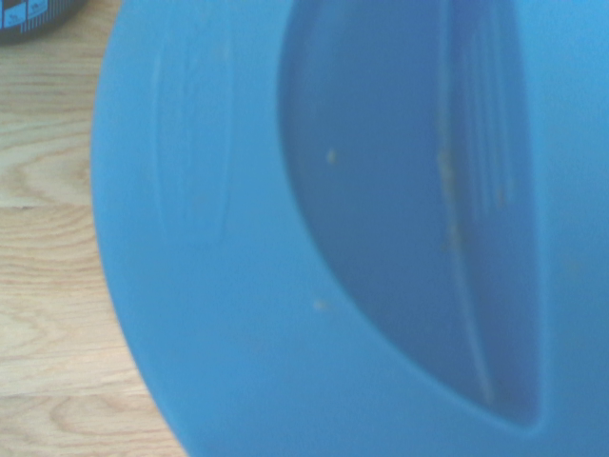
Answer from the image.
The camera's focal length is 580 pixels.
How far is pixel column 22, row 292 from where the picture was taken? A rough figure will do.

about 0.30 m

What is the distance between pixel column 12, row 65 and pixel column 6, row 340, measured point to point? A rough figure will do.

about 0.15 m

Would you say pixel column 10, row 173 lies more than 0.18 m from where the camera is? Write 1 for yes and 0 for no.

1

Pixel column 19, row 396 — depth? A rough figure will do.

about 0.29 m

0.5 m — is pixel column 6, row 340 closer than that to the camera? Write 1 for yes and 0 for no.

1

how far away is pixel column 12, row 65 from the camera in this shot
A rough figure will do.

about 0.32 m

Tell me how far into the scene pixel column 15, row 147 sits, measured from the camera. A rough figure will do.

about 0.31 m

